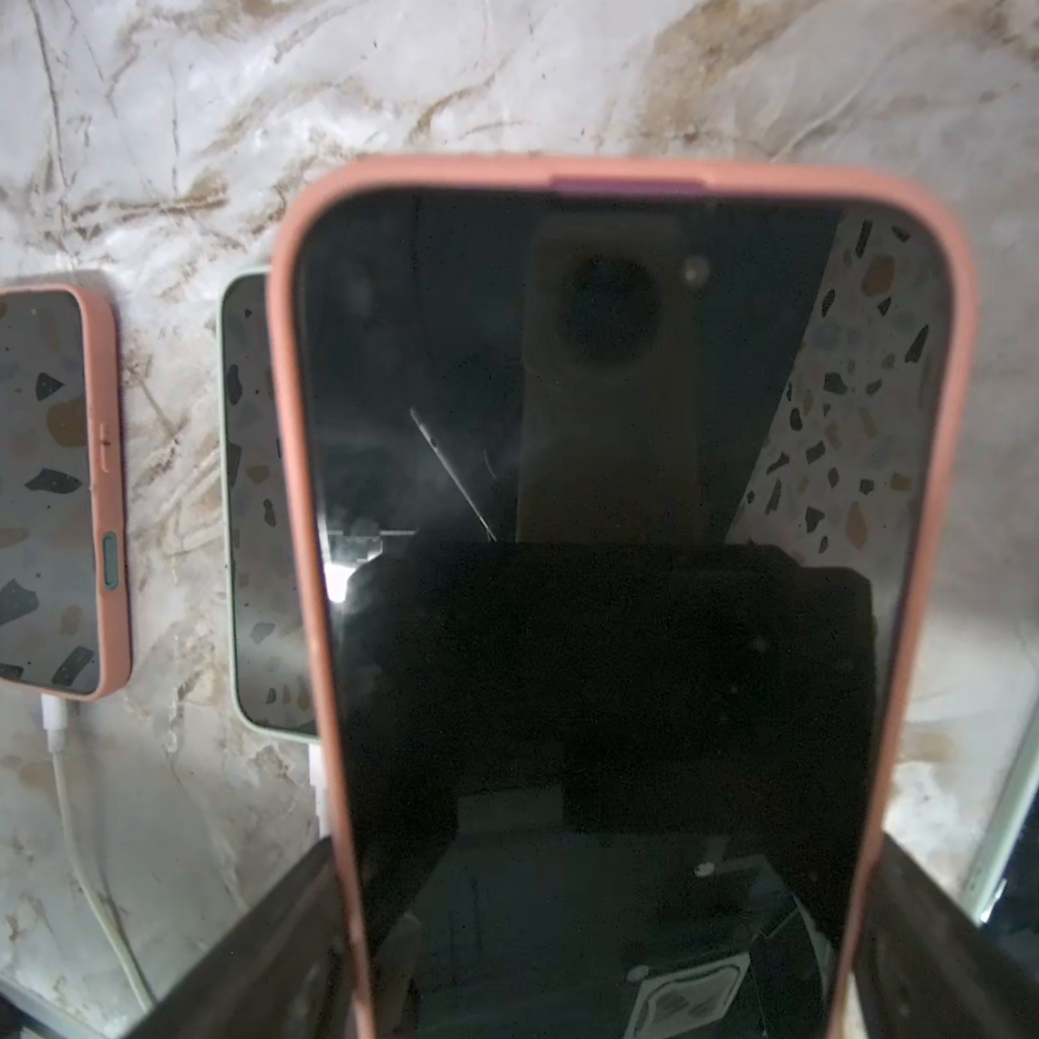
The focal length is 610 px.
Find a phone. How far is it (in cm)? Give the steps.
Position in the image: (614, 540)
Opposite edges: (301, 611), (921, 611)
Apparent size = 921 - 301 = 620 px
Actual size ≈ 7.7 cm
Depth = focal length · actual size / apparent size = 610 · 7.7 / 620 = 7.6 cm
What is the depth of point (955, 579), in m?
0.157
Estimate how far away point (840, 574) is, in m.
0.075
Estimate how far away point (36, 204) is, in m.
0.244
